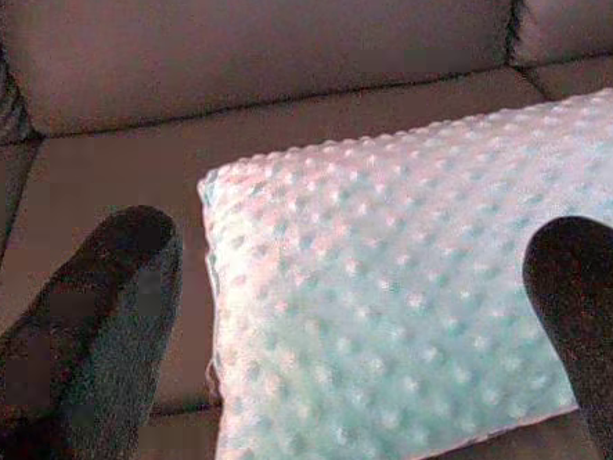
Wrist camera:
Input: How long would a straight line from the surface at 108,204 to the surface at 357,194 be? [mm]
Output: ~271 millimetres
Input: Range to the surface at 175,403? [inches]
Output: It's about 15 inches away.
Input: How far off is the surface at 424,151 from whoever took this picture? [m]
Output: 0.37 metres from the camera.
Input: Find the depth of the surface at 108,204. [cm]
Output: Maybe 51 centimetres.
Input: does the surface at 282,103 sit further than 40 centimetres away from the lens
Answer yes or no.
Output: Yes
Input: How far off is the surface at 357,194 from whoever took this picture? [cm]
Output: Estimated at 35 centimetres.
